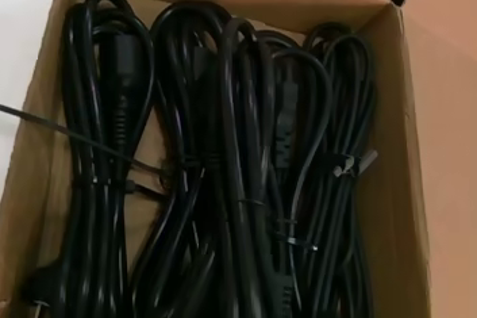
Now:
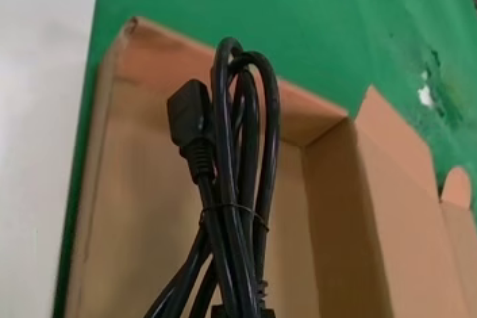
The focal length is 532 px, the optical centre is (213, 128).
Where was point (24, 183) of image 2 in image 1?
out of view
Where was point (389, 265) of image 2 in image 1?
out of view
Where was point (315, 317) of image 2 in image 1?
out of view
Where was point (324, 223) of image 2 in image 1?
out of view
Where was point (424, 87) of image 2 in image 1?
out of view
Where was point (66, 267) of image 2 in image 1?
out of view
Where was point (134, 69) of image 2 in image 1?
out of view
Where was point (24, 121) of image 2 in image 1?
out of view
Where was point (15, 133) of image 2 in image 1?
out of view
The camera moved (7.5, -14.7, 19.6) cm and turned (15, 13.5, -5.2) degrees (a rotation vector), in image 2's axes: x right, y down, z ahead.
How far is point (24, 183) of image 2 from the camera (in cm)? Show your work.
Match in image 1: out of view, so can't triangulate
Depth by eye ≈ 26.9 cm
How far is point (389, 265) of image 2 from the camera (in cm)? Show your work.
Match in image 1: out of view, so can't triangulate
Depth by eye ≈ 33.5 cm
